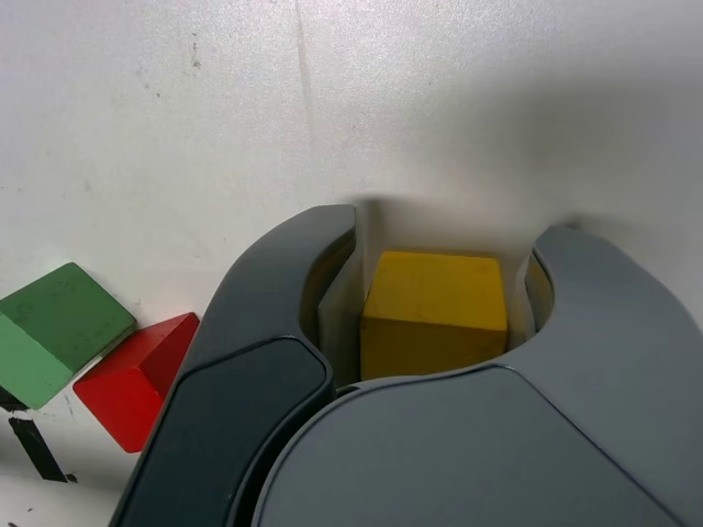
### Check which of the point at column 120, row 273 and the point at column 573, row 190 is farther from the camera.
point at column 120, row 273

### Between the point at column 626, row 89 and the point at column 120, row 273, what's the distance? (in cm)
20.5

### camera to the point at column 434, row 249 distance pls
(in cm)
15.6

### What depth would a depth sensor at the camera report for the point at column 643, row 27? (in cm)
11.4

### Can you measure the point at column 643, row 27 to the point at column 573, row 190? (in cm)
4.6

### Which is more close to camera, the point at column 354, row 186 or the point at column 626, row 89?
point at column 626, row 89

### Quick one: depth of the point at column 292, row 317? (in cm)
8.1

